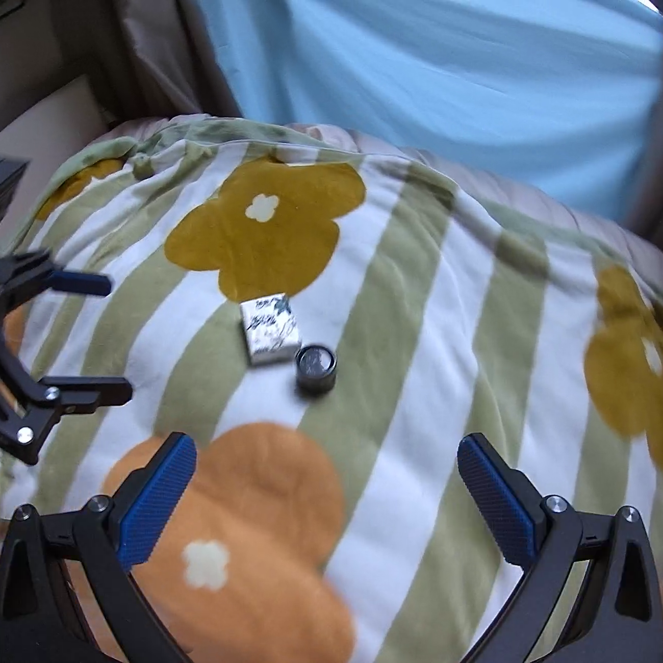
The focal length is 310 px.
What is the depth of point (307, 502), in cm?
23.2
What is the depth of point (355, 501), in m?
0.23
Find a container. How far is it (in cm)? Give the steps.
Pixel: (316, 368)
Opposite edges: (315, 344), (315, 396)
Size in the image = 396 - 344 = 52 px
Real size ≈ 4.5 cm
Distance = focal length · real size / size in the image = 310 · 4.5 / 52 = 26.8 cm
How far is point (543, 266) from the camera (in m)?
0.31
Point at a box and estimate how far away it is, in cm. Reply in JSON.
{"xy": [272, 330], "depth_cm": 28.3}
